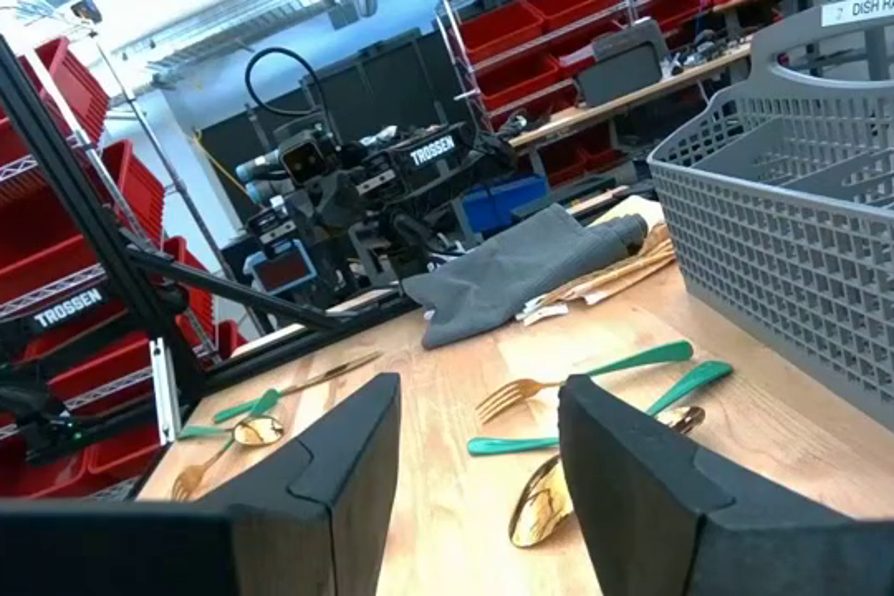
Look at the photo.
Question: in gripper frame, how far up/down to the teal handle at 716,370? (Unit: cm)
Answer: down by 11.8 cm

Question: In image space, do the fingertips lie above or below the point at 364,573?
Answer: above

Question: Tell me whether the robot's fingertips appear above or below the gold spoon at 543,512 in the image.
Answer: above

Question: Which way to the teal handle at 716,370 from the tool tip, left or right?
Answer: right

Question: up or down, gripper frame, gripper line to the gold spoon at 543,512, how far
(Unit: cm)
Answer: down by 18.2 cm

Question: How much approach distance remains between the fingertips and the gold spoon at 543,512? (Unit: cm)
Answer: 16.7 cm

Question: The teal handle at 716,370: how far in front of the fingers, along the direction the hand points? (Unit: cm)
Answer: 23.2 cm

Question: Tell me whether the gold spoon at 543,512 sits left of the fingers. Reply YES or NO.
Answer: NO

